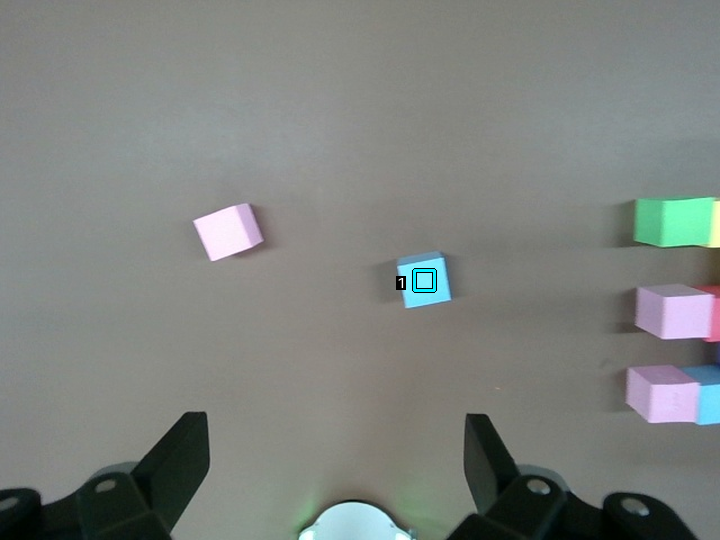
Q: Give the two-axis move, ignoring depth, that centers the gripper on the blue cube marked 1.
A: Shift it 3.6 inches right and 0.7 inches up.
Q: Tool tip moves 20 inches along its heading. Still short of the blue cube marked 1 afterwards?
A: no
